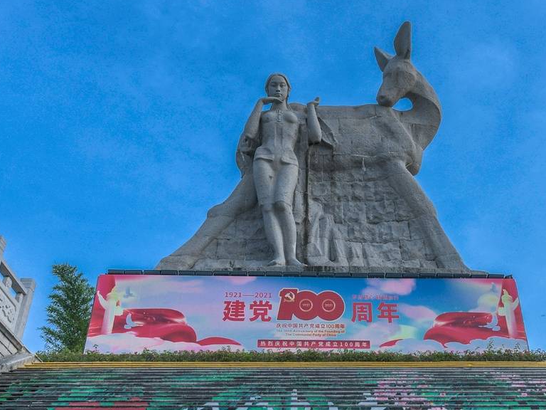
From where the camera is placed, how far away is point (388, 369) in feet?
21.5

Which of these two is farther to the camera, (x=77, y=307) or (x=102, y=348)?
(x=77, y=307)

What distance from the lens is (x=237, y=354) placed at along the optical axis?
315 inches

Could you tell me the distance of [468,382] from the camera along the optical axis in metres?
5.77

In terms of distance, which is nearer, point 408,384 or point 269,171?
point 408,384

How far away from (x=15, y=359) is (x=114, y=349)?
5.16 feet

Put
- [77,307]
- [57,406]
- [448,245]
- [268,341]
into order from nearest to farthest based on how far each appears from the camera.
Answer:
[57,406], [268,341], [448,245], [77,307]

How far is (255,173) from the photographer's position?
423 inches

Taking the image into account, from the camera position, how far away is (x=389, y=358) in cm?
774

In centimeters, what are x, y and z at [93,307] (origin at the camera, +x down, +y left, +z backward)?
(151, 263, -921)

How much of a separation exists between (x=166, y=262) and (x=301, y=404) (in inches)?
219

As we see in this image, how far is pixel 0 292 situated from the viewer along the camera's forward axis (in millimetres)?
9679

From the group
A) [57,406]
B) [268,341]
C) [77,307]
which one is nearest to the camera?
[57,406]

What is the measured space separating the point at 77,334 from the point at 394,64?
40.2 feet

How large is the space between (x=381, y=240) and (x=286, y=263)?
1.85 metres

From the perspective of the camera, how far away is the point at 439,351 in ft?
27.1

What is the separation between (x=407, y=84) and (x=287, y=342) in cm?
587

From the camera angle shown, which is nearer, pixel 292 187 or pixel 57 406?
pixel 57 406

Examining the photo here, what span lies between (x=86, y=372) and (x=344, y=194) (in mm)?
6004

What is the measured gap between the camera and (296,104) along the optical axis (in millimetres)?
11899

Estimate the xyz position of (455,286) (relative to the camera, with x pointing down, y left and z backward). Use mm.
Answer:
(1220, -2738, -9004)

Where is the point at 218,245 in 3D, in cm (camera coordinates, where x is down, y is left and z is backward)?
(71, 93, -1074)

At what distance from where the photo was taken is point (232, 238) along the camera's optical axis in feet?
35.6
